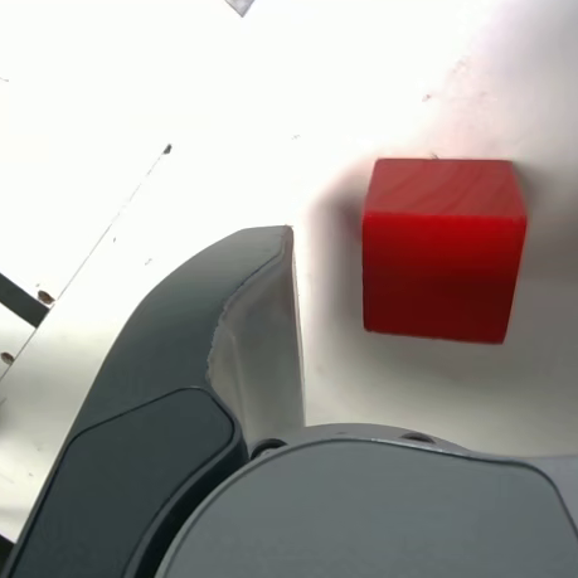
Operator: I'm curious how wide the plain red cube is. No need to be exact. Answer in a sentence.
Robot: The real width of the plain red cube is roughly 4 cm.
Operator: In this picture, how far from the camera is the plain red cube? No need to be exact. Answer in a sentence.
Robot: The camera is separated from the plain red cube by 12 cm.
